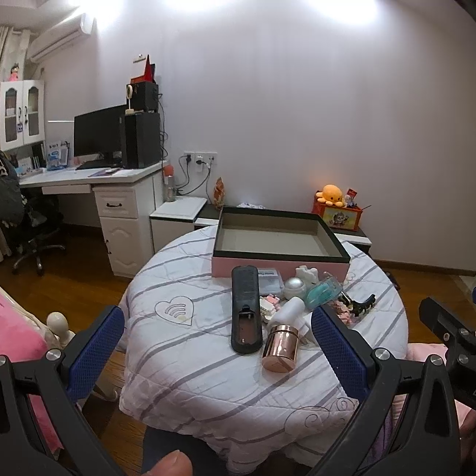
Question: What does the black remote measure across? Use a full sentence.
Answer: The black remote is approximately 1.6 in in width.

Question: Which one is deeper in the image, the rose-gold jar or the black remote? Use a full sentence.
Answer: Comparing the rose-gold jar and the black remote, the more distant object is the black remote.

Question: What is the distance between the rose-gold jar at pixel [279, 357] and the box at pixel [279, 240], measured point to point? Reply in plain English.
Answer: Straight-line distance, the rose-gold jar at pixel [279, 357] to the box at pixel [279, 240]: 14.6 in.

